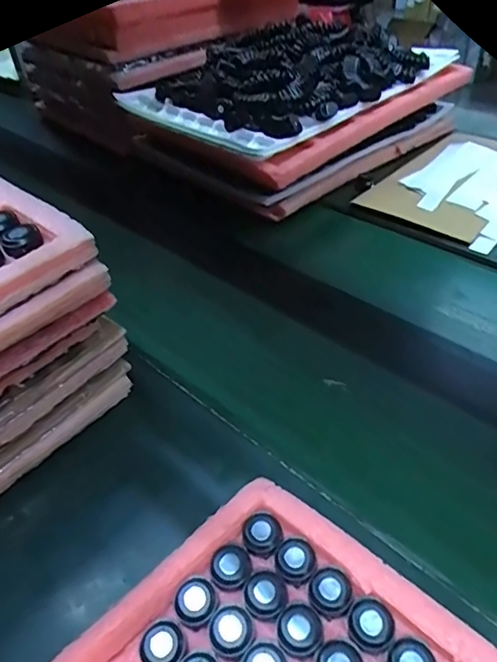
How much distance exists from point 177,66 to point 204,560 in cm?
94.9

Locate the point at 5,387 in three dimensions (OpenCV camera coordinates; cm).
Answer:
(-19.5, 4.5, 40.7)

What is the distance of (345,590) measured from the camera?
1.091 feet

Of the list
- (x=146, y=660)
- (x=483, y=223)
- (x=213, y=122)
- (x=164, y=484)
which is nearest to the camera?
(x=146, y=660)

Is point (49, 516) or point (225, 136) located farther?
point (225, 136)

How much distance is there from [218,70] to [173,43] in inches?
12.72

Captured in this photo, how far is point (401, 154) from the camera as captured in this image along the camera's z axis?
0.905 meters

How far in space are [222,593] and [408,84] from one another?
0.824m

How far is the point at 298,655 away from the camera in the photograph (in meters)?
0.315

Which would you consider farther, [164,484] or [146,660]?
[164,484]

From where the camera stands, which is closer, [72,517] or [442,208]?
[72,517]

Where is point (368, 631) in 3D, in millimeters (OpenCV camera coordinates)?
(74, 186, 314)

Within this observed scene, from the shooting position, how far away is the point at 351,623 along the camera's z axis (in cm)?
31.7

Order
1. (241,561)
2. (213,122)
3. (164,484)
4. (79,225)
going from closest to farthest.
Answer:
(241,561) → (79,225) → (164,484) → (213,122)

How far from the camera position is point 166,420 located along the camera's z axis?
524 mm

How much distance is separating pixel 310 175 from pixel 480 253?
0.267 m

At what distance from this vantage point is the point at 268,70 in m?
0.791

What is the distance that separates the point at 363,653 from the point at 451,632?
5.4 cm

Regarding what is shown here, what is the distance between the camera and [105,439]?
1.614 ft

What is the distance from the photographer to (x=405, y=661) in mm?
302

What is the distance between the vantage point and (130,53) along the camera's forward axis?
934 mm

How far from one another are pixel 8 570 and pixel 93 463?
0.111 metres

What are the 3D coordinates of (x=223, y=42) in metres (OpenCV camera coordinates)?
(-0.051, -0.579, 1.020)
